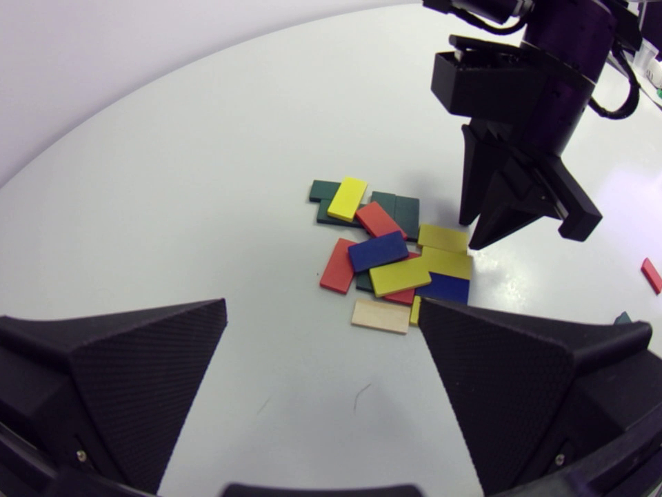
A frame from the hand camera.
Given the spot at (354, 195) and the spot at (181, 465), return the one farther from the camera. The spot at (354, 195).
Distance to the spot at (261, 223) exceeds distance to the spot at (555, 199) by how much? About 12.0 centimetres.
What's the distance between the spot at (443, 431) and the spot at (181, 465)? About 18.1 centimetres.
nearer the camera? the spot at (443, 431) or the spot at (283, 263) The spot at (443, 431).
How far away from the viewer does the spot at (83, 57) sit? About 31.5 centimetres.
need distance the spot at (83, 57) to the spot at (555, 199) About 62.3 centimetres.
Any idea how far the spot at (354, 195) is from the spot at (261, 223)? About 8.3 centimetres.
